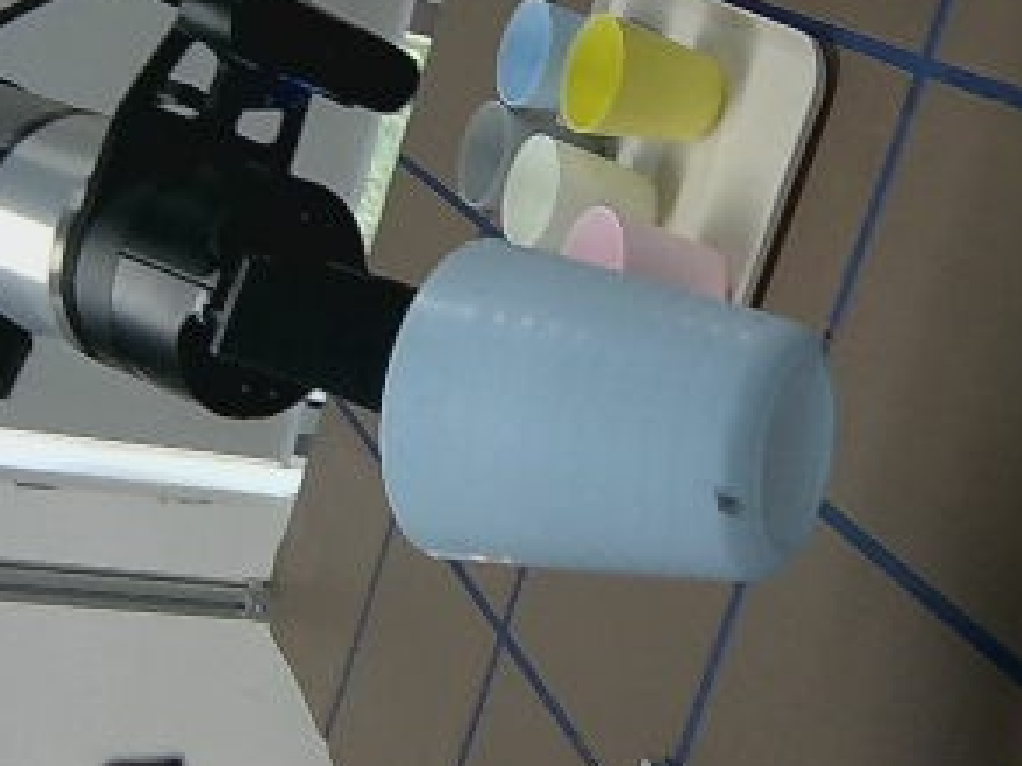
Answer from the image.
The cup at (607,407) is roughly 70 millimeters across.
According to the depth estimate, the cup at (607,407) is 357 millimeters from the camera.
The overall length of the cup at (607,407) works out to 103 millimeters.
